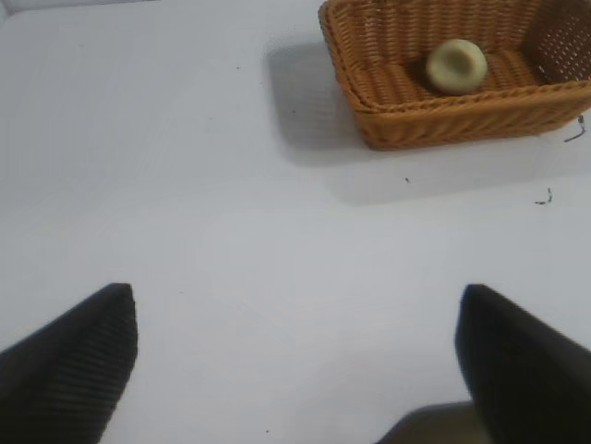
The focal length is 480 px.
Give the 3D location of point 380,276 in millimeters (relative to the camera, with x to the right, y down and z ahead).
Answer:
(64, 53, 383)

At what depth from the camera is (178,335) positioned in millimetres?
358

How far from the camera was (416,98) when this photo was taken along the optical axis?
49.8cm

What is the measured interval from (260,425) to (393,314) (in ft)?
0.41

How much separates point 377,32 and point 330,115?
0.343 feet

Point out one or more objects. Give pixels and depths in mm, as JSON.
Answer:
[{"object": "pastry", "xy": [455, 66], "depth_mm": 480}, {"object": "basket", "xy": [434, 121], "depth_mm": 405}]

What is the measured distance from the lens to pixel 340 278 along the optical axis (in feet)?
1.25

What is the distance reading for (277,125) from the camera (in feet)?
1.60

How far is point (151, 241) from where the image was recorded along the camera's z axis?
0.41 m

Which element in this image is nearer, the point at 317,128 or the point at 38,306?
the point at 38,306

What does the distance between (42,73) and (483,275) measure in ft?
1.66

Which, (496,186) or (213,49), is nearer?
(496,186)

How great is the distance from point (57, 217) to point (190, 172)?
12.2 centimetres

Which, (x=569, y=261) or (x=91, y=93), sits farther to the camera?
(x=91, y=93)

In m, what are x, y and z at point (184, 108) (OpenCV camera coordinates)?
(-0.123, -0.106, 0.503)

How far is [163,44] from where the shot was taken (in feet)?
1.86

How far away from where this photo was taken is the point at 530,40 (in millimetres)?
533

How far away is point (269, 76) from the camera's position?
53.3 centimetres
